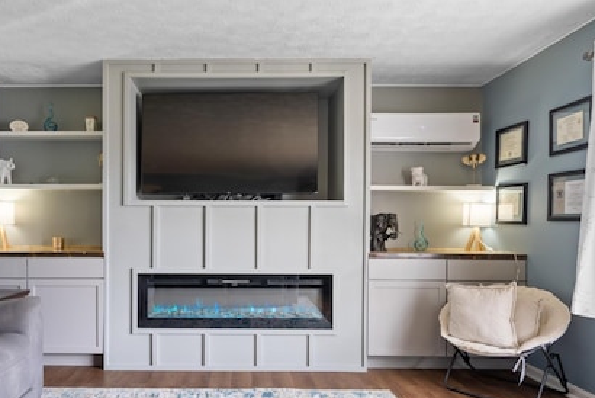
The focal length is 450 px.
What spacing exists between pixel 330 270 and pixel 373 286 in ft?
1.21

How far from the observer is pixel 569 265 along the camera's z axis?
3.24 meters

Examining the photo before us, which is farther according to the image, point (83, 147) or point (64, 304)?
point (83, 147)

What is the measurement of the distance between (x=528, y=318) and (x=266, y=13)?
262 centimetres

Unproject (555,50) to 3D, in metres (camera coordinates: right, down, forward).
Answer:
(1.77, -1.03, 3.50)

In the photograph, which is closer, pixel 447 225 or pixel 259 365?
pixel 259 365

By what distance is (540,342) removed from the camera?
293 centimetres

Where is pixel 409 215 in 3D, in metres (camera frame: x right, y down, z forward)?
(1.00, 0.16, 4.27)

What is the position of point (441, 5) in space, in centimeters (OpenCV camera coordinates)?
(81, -111, 283)

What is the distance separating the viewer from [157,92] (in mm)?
3724

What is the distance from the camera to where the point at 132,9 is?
105 inches

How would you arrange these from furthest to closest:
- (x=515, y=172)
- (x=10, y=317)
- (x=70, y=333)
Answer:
1. (x=515, y=172)
2. (x=70, y=333)
3. (x=10, y=317)

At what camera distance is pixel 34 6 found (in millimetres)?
2537

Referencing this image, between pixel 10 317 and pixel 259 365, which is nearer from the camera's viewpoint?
pixel 10 317

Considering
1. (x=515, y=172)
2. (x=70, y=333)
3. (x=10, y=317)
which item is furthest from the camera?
(x=515, y=172)

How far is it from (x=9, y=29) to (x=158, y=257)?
185 centimetres

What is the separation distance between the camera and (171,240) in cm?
337

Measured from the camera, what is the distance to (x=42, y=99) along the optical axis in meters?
3.92

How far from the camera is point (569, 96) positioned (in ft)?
10.9

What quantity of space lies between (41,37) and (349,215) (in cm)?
254

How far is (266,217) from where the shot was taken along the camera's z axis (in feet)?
11.4

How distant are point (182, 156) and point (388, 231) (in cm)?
180

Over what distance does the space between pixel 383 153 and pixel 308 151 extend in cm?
94
